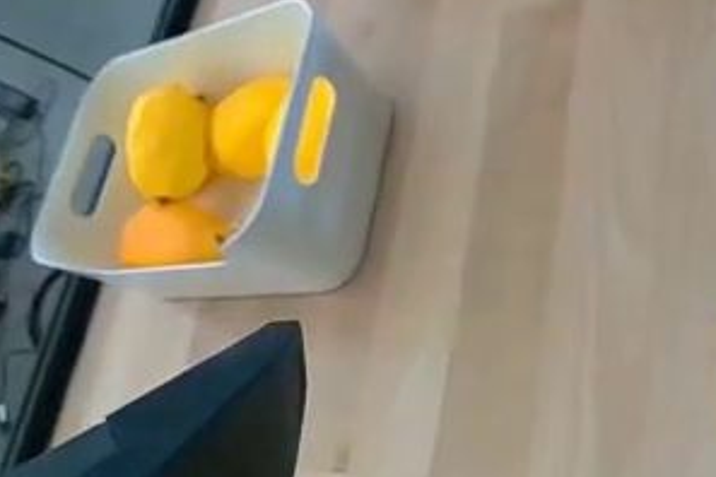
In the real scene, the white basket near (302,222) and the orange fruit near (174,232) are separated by 4 inches, point to point.
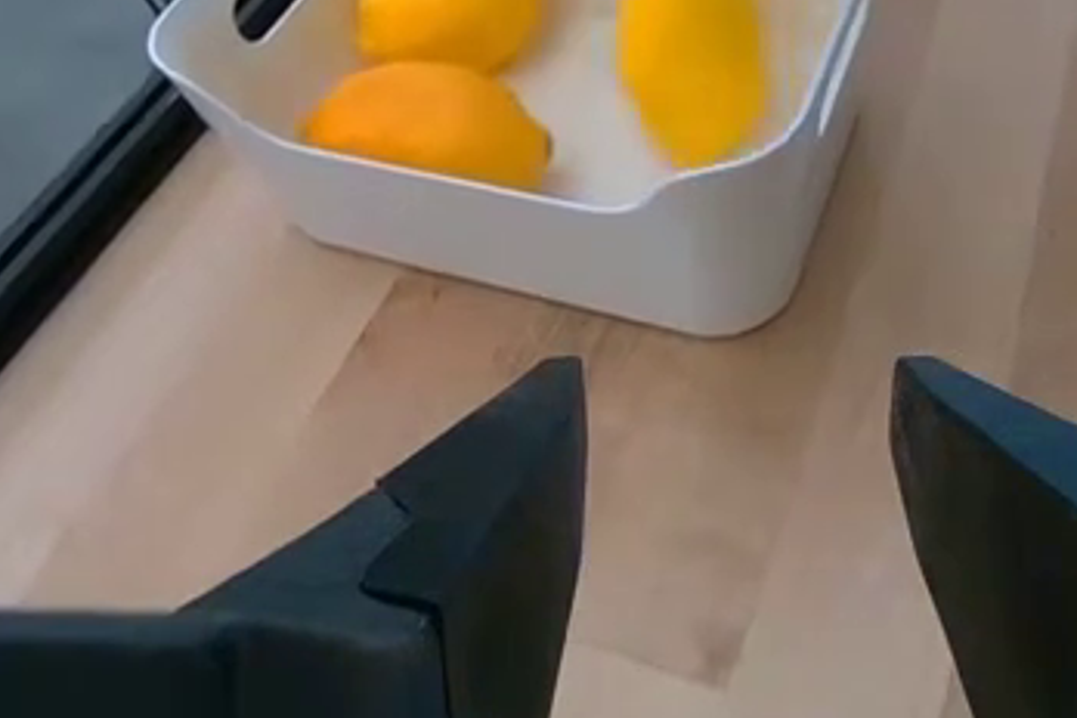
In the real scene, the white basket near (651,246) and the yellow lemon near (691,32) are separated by 3 inches, point to point.
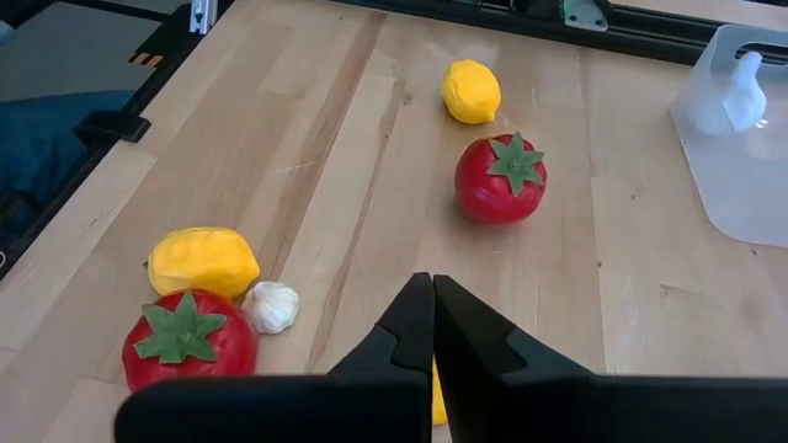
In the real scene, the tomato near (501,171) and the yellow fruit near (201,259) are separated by 8 inches, point to point.
